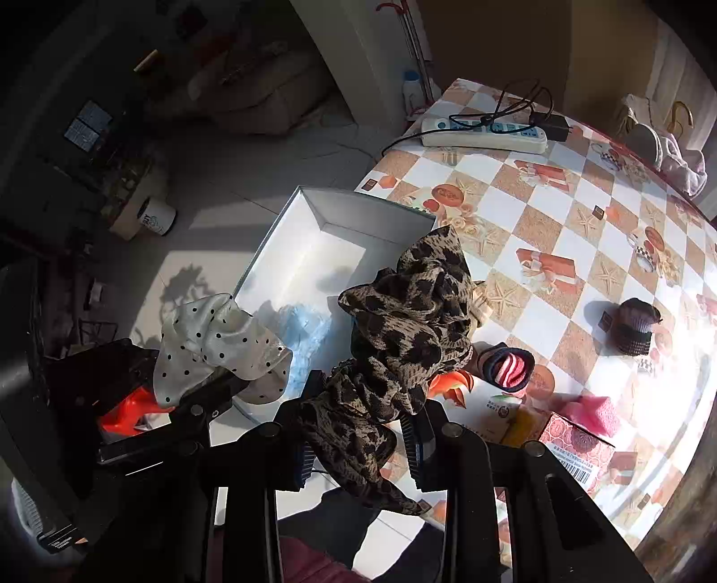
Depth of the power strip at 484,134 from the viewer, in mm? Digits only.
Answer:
358
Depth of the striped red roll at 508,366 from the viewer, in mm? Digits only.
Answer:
247
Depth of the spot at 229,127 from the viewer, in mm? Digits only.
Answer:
1409
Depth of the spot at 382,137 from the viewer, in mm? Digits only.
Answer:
1167
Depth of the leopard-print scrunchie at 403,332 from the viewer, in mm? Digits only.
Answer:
79
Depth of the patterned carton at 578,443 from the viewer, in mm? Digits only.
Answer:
136
